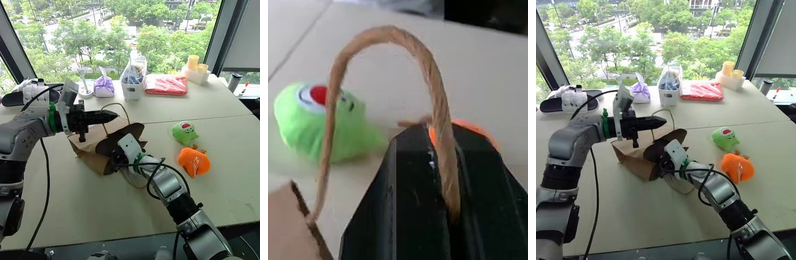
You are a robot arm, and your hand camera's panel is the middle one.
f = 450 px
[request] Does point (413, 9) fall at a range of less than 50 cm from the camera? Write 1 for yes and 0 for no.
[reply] 0
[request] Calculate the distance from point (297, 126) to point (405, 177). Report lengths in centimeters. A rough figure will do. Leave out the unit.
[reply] 31
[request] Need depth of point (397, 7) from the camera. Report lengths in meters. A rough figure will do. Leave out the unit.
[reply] 0.98
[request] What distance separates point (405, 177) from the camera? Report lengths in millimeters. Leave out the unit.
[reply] 70
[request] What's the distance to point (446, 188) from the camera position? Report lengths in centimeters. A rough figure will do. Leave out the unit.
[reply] 7
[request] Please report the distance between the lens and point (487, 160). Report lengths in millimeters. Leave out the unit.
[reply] 76
